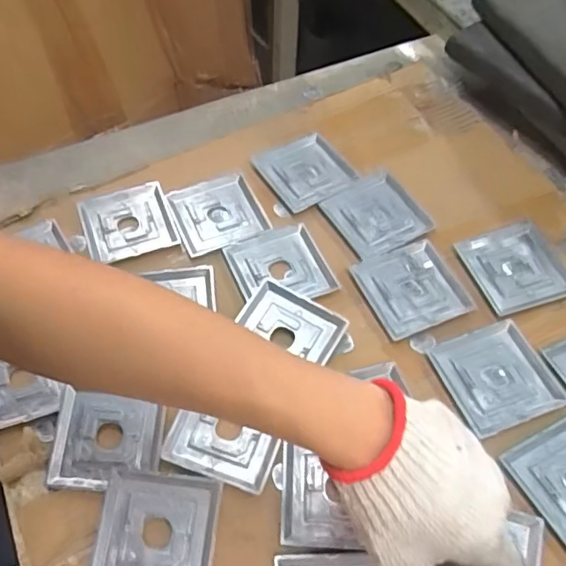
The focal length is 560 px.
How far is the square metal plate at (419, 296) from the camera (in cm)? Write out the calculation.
Edge pixels: (368, 305), (450, 271)
True size ≈ 8.6 cm
Apparent size = √((450 − 368)² + (305 − 271)²) = 89 px
Depth = focal length × true size / apparent size = 560 × 8.6 / 89 = 54.1 cm
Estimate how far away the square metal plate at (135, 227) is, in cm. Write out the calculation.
Edge pixels: (83, 233), (168, 210)
True size ≈ 9.3 cm
Apparent size = √((168 − 83)² + (233 − 210)²) = 88 px
Depth = focal length × true size / apparent size = 560 × 9.3 / 88 = 59.2 cm
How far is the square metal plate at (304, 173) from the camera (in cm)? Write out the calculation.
Edge pixels: (271, 188), (335, 150)
True size ≈ 8.3 cm
Apparent size = √((335 − 271)² + (188 − 150)²) = 74 px
Depth = focal length × true size / apparent size = 560 × 8.3 / 74 = 62.8 cm
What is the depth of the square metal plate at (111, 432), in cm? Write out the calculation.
Edge pixels: (54, 439), (162, 438)
True size ≈ 9.0 cm
Apparent size = √((162 − 54)² + (439 − 438)²) = 108 px
Depth = focal length × true size / apparent size = 560 × 9.0 / 108 = 46.7 cm
